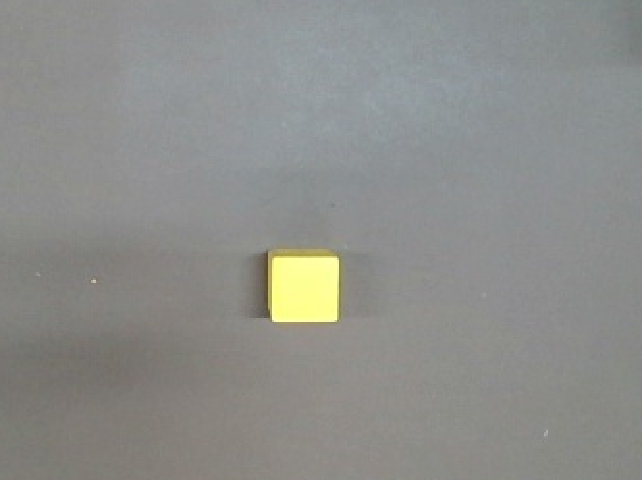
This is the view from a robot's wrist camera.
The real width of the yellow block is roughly 2.0 inches.
